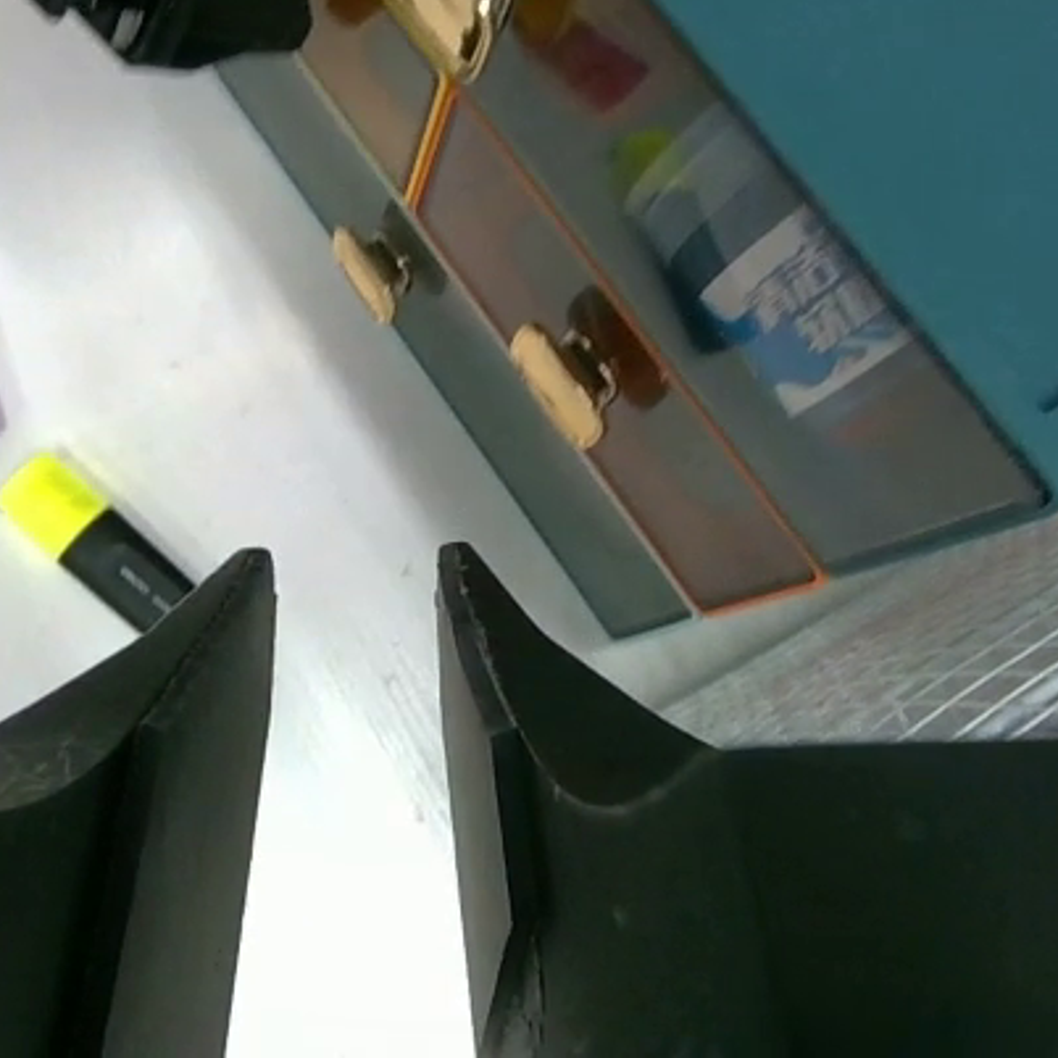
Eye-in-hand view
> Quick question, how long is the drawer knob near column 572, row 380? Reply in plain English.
The object referred to as the drawer knob near column 572, row 380 is roughly 3.4 cm long.
